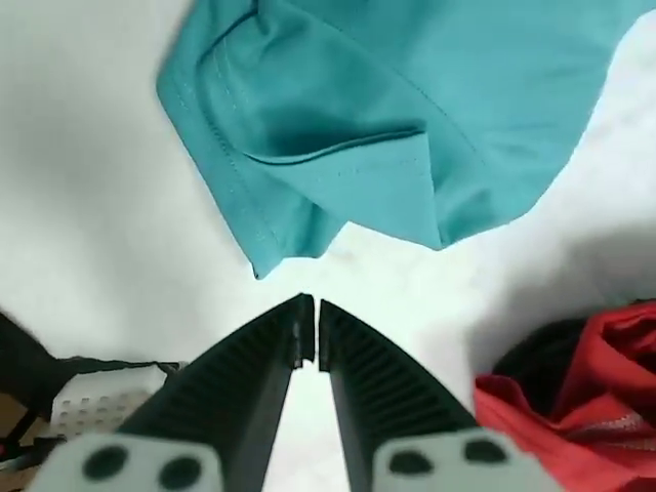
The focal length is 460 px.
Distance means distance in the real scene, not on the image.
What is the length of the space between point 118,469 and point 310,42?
156mm

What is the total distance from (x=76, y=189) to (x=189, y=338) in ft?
0.303

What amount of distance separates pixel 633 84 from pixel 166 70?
0.635 feet

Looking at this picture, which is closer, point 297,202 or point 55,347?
point 297,202

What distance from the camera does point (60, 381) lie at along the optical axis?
0.258m

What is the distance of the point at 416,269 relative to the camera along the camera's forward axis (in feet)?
0.753

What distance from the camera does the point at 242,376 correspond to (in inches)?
3.91

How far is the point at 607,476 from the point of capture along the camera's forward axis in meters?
0.201

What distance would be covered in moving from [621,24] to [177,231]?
0.203m

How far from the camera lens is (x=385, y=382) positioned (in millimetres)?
98

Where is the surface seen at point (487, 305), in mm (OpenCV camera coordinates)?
(77, 31, 238)

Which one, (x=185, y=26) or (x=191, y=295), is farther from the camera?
(x=191, y=295)

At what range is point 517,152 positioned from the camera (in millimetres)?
189

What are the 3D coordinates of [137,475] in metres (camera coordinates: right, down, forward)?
(-0.030, 0.034, 0.070)

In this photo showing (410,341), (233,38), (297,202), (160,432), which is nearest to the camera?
(160,432)

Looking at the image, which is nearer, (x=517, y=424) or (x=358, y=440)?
(x=358, y=440)

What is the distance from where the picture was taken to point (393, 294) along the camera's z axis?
0.236 metres

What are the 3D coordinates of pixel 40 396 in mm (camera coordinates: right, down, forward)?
(-168, 85, 262)

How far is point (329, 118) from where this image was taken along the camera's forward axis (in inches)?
7.24

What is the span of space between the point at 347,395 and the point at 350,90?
0.403ft

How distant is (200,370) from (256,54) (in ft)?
0.428

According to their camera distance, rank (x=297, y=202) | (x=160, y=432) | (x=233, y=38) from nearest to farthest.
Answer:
1. (x=160, y=432)
2. (x=233, y=38)
3. (x=297, y=202)

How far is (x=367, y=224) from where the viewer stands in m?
0.197
